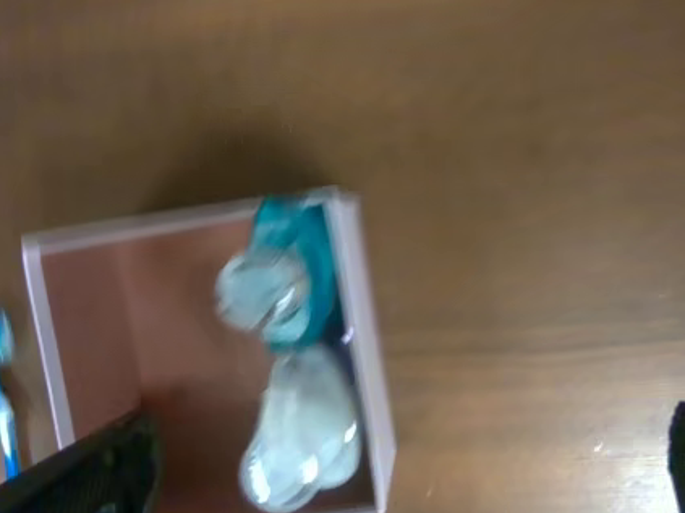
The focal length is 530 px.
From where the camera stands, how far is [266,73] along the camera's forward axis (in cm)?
39.4

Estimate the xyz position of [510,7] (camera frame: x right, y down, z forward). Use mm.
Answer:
(120, -177, 359)

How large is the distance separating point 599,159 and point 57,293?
372 millimetres

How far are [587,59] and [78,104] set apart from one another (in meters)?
0.381

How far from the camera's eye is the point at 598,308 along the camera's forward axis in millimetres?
362

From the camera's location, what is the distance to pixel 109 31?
414 mm

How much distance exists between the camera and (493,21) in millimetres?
362

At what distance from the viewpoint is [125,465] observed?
0.089 metres

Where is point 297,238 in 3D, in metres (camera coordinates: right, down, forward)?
(-0.022, -0.009, 0.270)

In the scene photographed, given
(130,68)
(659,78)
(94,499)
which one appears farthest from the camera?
(130,68)

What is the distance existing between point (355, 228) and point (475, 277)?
0.094 metres

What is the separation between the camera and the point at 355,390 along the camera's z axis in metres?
0.317

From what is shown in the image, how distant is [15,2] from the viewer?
42.6 cm

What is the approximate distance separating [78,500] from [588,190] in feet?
1.182

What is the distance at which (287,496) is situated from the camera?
0.921 ft

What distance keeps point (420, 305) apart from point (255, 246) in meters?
0.163

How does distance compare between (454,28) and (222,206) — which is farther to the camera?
(222,206)

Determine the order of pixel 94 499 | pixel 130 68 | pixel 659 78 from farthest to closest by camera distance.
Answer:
pixel 130 68
pixel 659 78
pixel 94 499

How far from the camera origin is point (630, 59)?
346 mm

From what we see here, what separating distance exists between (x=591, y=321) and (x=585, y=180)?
0.333 ft

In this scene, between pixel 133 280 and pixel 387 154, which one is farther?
pixel 133 280

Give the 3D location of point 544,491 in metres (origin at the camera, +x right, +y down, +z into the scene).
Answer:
(0.150, 0.174, 0.377)
